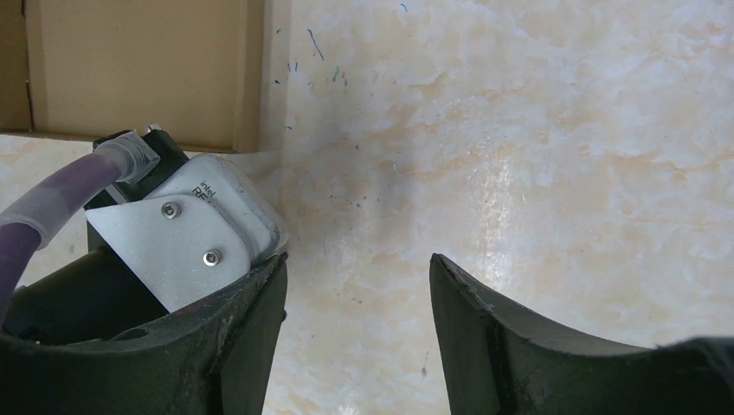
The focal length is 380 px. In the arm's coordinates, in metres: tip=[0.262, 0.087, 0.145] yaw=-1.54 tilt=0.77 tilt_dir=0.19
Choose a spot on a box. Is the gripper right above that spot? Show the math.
Box: pixel (115, 65)
Where the gripper would land: (387, 218)
Error right in the image ~ -0.213 m
Error up in the image ~ 0.116 m
Image right, in the arm's axes = (cos(yaw), sin(yaw)) = (cos(-1.54), sin(-1.54)) = (0.031, -1.000)
Image up, in the arm's axes = (-sin(yaw), cos(yaw)) = (1.000, 0.031)
Move = error right * image right + error up * image up = -0.213 * (0.031, -1.000) + 0.116 * (1.000, 0.031) = (0.109, 0.217) m
New position = tip + move = (0.262, 0.087) + (0.109, 0.217) = (0.371, 0.304) m
Length of the move = sqrt(0.109**2 + 0.217**2) = 0.243 m
Lined up (within 0.02 m)? 0.243 >= 0.02, so no
